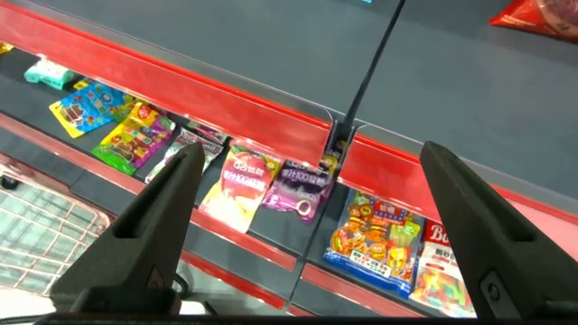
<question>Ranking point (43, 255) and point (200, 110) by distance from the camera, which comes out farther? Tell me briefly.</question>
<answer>Depth comparison of point (43, 255) and point (200, 110): the farther is point (43, 255).</answer>
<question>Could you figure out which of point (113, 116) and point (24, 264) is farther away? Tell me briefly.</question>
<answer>Looking at point (113, 116) and point (24, 264), the one further back is point (24, 264).</answer>
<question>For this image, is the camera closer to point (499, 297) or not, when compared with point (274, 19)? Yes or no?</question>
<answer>yes</answer>
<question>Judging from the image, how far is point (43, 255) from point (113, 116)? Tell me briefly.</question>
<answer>Going straight from point (43, 255) to point (113, 116) covers 0.664 meters.</answer>
